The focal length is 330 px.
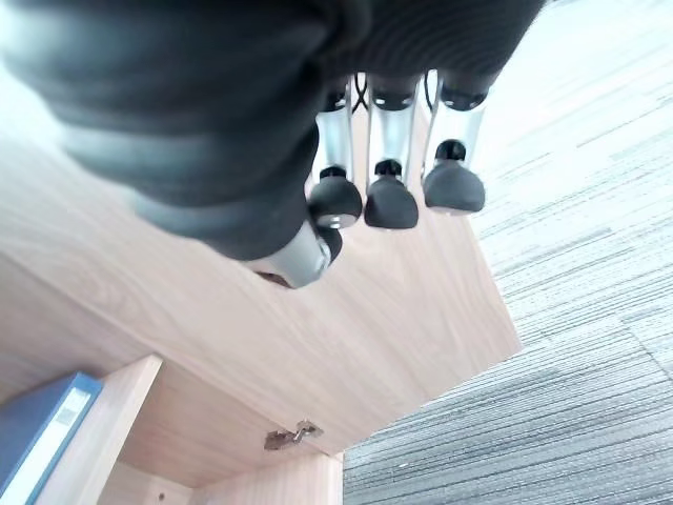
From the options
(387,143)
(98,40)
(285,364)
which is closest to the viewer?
(98,40)

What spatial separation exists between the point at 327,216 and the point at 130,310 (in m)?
0.32

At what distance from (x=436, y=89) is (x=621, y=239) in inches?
35.19

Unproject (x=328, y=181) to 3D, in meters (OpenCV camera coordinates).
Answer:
(0.003, -0.036, 0.135)

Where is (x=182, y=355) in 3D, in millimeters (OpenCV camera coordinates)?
(-167, 103, 404)

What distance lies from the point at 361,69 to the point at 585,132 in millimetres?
1213

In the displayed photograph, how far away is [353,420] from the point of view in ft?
1.77

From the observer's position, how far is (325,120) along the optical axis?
13.0cm

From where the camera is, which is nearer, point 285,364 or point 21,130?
point 21,130

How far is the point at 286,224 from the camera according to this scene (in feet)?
0.29

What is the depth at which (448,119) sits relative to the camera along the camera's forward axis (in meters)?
0.12

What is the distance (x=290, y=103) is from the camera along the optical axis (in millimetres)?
60

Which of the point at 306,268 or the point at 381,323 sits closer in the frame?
the point at 306,268

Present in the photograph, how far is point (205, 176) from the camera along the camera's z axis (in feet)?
0.22

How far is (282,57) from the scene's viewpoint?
5.2cm

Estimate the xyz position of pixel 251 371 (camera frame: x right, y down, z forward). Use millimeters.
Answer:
(-90, 135, 439)

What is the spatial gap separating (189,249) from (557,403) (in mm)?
691

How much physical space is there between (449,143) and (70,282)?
36.5 centimetres

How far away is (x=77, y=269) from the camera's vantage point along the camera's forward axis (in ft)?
1.06

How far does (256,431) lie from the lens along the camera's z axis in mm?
527

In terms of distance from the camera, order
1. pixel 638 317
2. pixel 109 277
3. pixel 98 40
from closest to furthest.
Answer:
pixel 98 40, pixel 109 277, pixel 638 317

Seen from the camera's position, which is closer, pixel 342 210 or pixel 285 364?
pixel 342 210

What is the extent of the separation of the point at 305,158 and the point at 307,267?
4.2 centimetres
